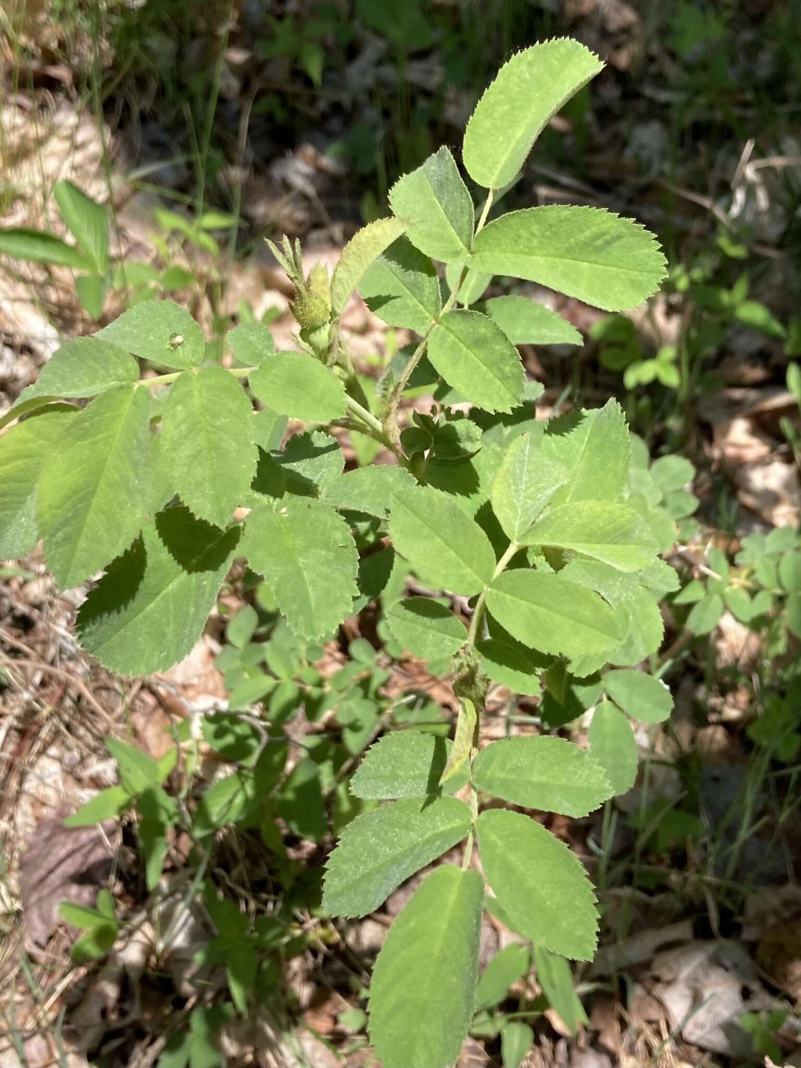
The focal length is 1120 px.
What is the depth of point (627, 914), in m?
0.36
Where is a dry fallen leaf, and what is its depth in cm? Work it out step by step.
Location: (61, 872)
Edges: (26, 946), (108, 820)
Apparent size = √((108 − 26)² + (946 − 820)²) = 150 px
Real size ≈ 4.8 cm
Distance from the camera = focal length × real size ÷ apparent size = 1120 × 4.8 ÷ 150 = 35.8 cm
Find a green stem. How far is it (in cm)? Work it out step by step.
Location: (444, 308)
Edges: (391, 407), (494, 189)
Apparent size = √((494 − 391)² + (407 − 189)²) = 241 px
Real size ≈ 4.5 cm
Distance from the camera = focal length × real size ÷ apparent size = 1120 × 4.5 ÷ 241 = 20.9 cm
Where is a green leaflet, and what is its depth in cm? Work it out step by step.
Location: (95, 484)
Edges: (65, 589), (127, 386)
Apparent size = √((127 − 65)² + (589 − 386)²) = 212 px
Real size ≈ 3.6 cm
Distance from the camera = focal length × real size ÷ apparent size = 1120 × 3.6 ÷ 212 = 19.0 cm
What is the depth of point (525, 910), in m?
0.20
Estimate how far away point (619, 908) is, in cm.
36.0
